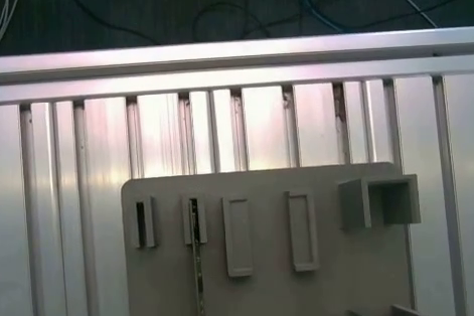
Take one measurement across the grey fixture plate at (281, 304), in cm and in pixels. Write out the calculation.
Real span ≈ 20.7 cm
Edge pixels: (131, 315), (411, 296)
Span in the image = √((411 − 131)² + (315 − 296)²) = 281 px
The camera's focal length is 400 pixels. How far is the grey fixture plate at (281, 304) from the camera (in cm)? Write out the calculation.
Depth = focal length × real span / span in the image = 400 × 20.7 / 281 = 29.5 cm
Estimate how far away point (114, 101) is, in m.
0.30
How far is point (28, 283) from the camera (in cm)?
29.2
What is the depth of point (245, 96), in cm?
30.3
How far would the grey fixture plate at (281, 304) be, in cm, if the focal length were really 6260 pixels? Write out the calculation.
Depth = focal length × real span / span in the image = 6260 × 20.7 / 281 = 461.1 cm
